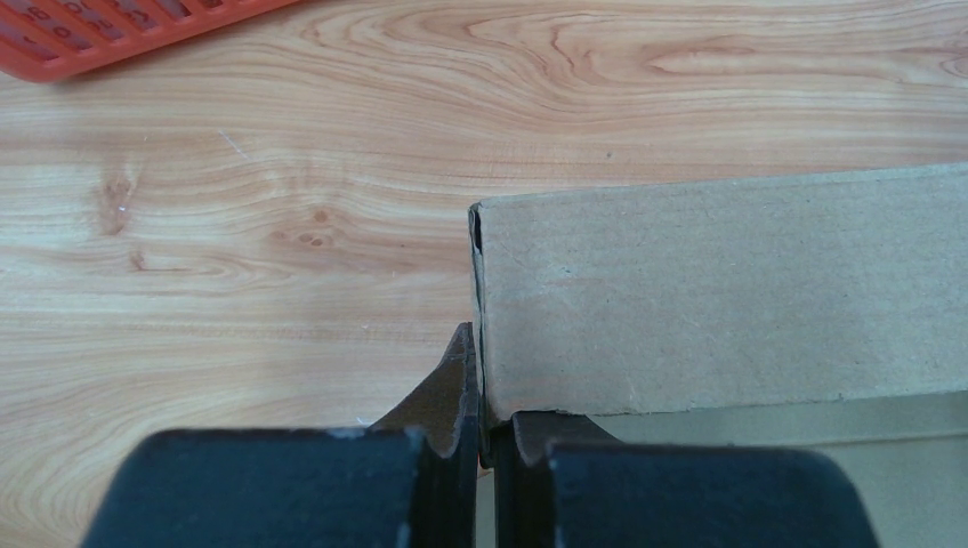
compared to the red basket at pixel column 65, row 37, the cardboard at pixel column 751, row 291 is more to the right in this shot.
In image terms, the vertical direction the red basket at pixel column 65, row 37 must move to reach the cardboard at pixel column 751, row 291 is down.
toward the red basket at pixel column 65, row 37, the camera-relative depth direction for the cardboard at pixel column 751, row 291: farther
